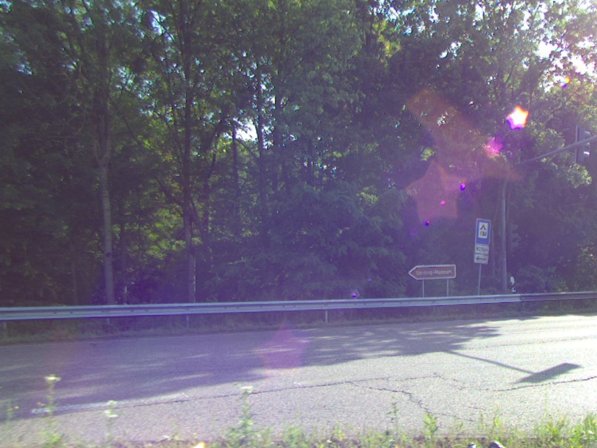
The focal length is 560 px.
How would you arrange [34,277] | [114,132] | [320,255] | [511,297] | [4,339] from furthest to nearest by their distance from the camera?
1. [114,132]
2. [320,255]
3. [511,297]
4. [34,277]
5. [4,339]

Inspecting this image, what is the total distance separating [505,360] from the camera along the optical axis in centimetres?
807

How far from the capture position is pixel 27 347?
37.5 ft

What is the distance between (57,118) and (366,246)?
9917mm

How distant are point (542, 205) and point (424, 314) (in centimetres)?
1292

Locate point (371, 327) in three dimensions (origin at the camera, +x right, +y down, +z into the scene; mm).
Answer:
(1863, 2495, 13777)

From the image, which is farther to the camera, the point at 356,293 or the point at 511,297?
the point at 511,297

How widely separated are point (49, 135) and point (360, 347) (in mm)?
13225

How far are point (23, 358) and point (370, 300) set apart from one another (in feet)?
33.0

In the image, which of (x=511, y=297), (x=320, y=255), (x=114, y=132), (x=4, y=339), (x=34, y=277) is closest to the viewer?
(x=4, y=339)

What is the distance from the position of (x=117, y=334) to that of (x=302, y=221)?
24.6ft

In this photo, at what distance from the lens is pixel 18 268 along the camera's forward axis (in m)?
17.3

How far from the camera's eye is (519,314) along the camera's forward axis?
16.9 metres

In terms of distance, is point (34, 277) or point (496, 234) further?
point (496, 234)

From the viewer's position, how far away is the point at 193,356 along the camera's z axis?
9.63 m

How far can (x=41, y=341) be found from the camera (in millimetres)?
12462

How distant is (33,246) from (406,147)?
12.5m

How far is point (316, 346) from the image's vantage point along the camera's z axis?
1066cm

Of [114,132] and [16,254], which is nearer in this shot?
[16,254]

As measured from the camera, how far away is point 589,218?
25.4m

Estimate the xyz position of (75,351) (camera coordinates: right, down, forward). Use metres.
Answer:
(-3.98, 2.24, 10.83)

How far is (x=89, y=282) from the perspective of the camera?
18.6 metres

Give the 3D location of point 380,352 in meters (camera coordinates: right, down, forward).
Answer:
(1.41, 2.12, 9.37)
